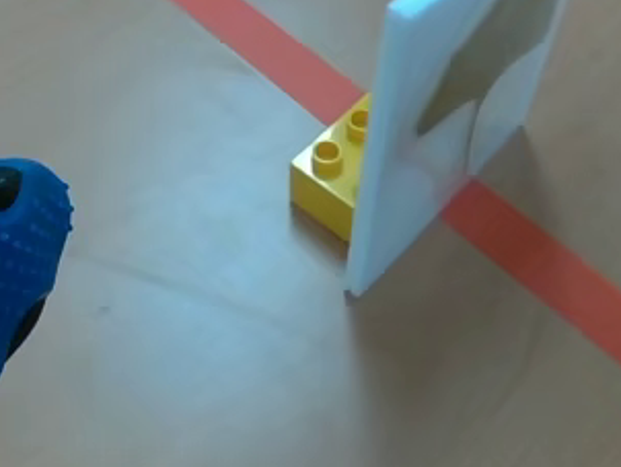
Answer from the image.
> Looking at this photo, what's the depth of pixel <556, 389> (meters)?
Its depth is about 0.221m.
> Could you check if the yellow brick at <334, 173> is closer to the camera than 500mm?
Yep.
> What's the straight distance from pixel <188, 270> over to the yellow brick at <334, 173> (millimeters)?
Approximately 50mm.
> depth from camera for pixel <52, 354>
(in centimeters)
21.9cm or so.
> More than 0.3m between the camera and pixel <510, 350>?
Nope.
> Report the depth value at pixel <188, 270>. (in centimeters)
Roughly 23.3cm.
